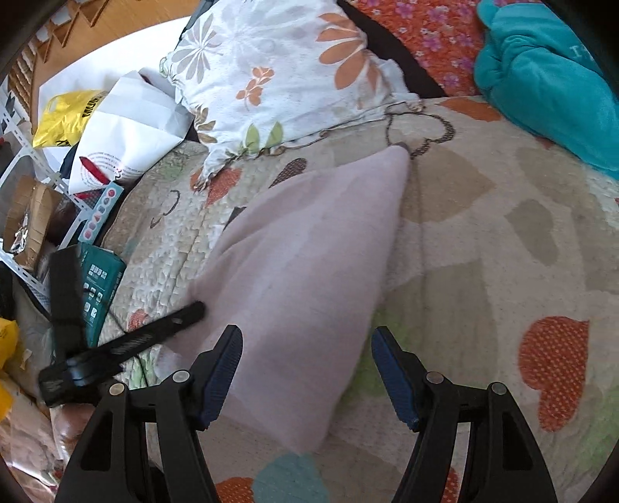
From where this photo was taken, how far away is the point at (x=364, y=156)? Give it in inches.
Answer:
It's roughly 10.8in from the lens.
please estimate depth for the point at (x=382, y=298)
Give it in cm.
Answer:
Roughly 17.4cm from the viewpoint.
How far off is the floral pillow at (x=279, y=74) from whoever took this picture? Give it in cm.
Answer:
I'd say 27.6cm.
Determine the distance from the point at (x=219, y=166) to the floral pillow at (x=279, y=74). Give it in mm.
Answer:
218mm
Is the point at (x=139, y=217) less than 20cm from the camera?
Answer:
no
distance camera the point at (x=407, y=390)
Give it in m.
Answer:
Depth: 0.069m.
